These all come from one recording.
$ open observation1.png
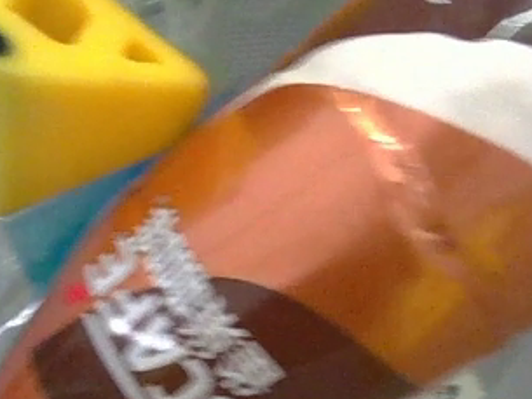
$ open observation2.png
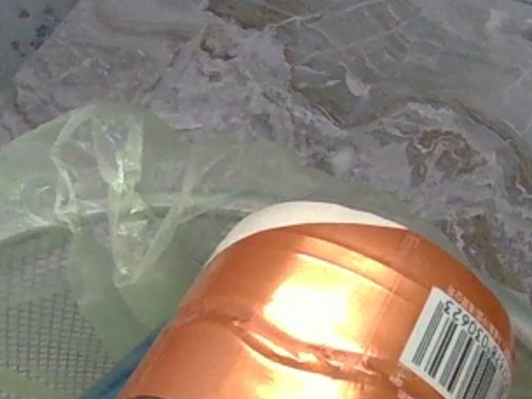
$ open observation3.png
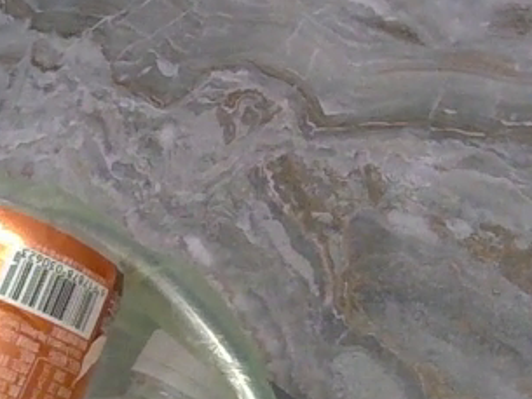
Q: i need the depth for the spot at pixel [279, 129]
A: It's 0.535 m away.
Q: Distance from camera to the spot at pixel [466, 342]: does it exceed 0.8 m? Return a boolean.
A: False
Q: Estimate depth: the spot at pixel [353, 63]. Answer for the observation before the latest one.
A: I'd say 0.558 m.
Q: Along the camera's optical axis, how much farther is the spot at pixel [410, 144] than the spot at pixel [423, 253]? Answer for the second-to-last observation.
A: Estimated 0.396 m.
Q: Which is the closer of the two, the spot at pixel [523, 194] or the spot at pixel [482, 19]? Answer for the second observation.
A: The spot at pixel [523, 194] is closer to the camera.
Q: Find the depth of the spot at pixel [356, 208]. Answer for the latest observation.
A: The depth is 0.486 m.
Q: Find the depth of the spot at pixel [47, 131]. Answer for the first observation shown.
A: Close to 0.097 m.
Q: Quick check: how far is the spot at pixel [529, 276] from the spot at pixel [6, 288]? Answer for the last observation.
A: 0.355 m
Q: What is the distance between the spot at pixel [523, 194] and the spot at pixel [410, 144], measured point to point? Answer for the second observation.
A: 0.087 m
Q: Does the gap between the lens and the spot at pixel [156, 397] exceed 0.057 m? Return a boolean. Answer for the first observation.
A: True
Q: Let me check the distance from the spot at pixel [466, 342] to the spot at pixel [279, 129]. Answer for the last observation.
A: They're about 0.213 m apart.
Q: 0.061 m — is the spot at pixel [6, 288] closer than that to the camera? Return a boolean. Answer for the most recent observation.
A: False
